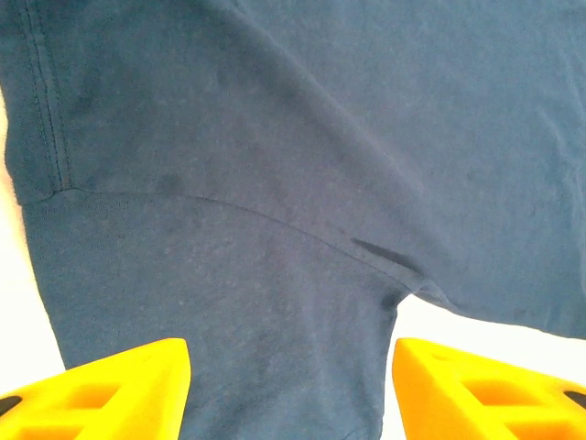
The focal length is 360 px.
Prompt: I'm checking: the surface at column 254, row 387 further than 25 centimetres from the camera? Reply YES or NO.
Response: NO

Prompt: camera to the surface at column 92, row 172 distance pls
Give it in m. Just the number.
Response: 0.147

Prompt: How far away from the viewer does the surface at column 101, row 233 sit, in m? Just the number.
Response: 0.150

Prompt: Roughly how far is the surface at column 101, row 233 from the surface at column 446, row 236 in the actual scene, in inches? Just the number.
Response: 9.2

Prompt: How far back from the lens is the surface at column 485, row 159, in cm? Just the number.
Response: 29.1

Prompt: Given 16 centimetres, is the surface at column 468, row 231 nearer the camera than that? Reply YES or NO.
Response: NO

